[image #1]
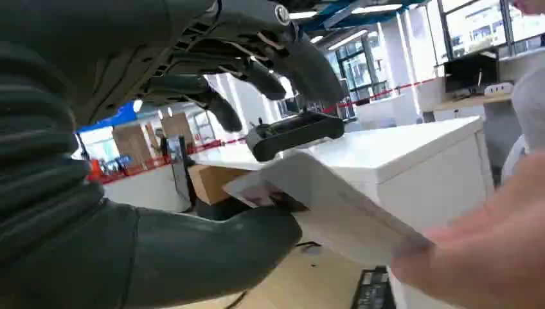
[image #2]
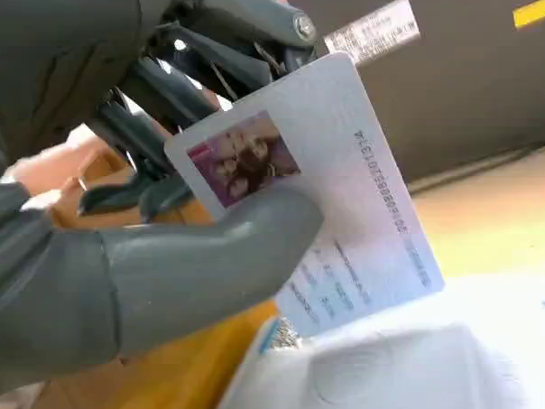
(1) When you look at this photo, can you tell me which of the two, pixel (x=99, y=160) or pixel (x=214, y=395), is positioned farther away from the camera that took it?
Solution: Pixel (x=99, y=160).
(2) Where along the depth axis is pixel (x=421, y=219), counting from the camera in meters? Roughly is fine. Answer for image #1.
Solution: 0.31 m.
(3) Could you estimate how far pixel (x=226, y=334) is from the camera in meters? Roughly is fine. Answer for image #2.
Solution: 0.17 m.
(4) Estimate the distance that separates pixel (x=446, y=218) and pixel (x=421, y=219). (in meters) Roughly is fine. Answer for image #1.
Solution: 0.05 m.
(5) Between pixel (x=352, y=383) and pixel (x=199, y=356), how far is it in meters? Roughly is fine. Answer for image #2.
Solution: 0.06 m.
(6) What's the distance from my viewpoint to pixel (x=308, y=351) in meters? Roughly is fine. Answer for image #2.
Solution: 0.15 m.
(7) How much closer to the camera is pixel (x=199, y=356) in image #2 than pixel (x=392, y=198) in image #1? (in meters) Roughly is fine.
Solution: 0.13 m.
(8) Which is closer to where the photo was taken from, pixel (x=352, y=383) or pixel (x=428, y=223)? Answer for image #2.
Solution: Pixel (x=352, y=383).
